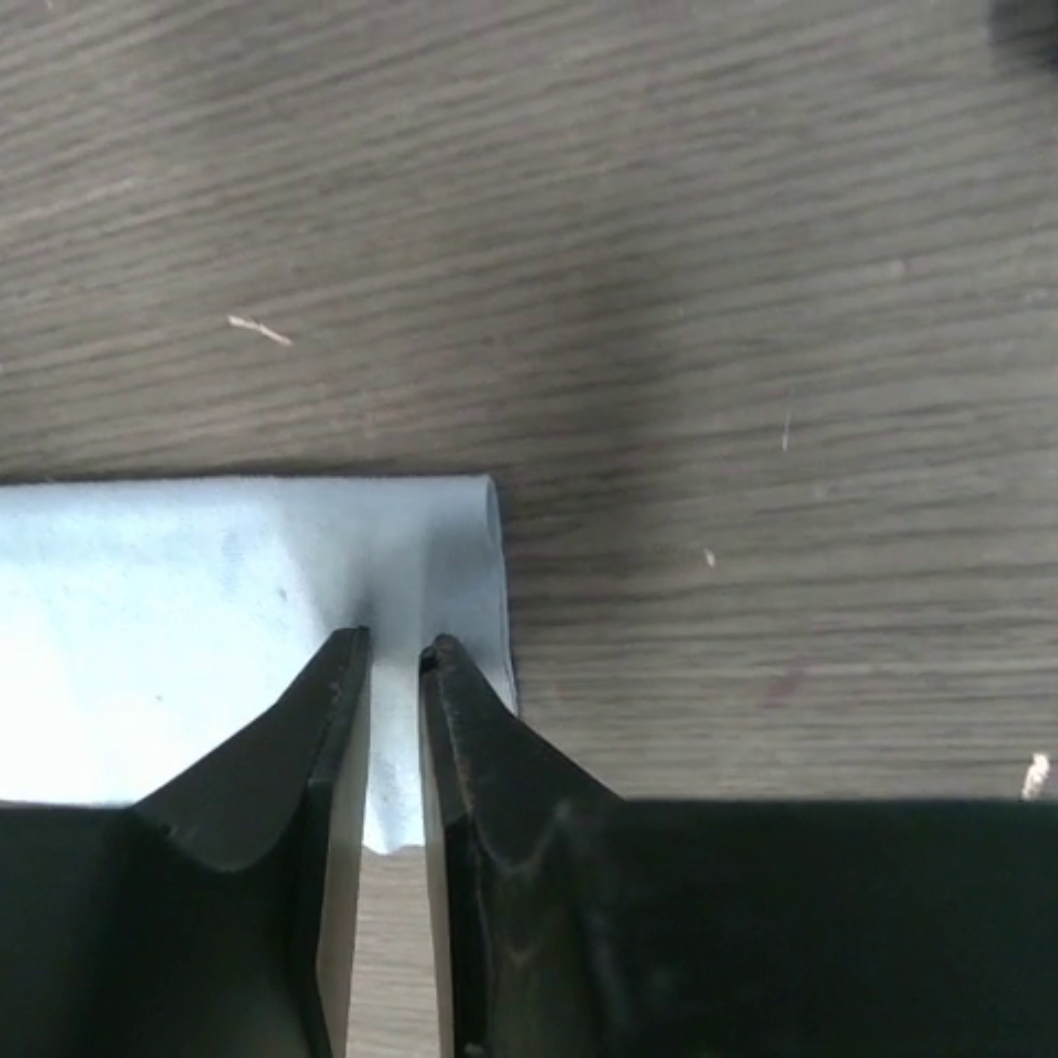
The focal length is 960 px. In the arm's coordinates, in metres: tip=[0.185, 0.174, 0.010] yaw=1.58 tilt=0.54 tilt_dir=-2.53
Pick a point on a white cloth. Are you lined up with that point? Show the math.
White cloth: pixel (111, 616)
Spot straight below the gripper: (391, 651)
Offset right in the image ≈ -0.052 m
Offset up in the image ≈ -0.003 m
Image right, in the arm's axes = (cos(yaw), sin(yaw)) = (cos(1.58), sin(1.58)) = (-0.009, 1.000)
Image up, in the arm's axes = (-sin(yaw), cos(yaw)) = (-1.000, -0.009)
Move = offset right * image right + offset up * image up = -0.052 * (-0.009, 1.000) + (-0.003) * (-1.000, -0.009) = (0.003, -0.052) m
Goal = tip + move = (0.185, 0.174) + (0.003, -0.052) = (0.188, 0.122) m
Length of the move = sqrt(0.003^2 + (-0.052)^2) = 0.052 m
Lined up (within 0.02 m)? 0.052 >= 0.02, so no
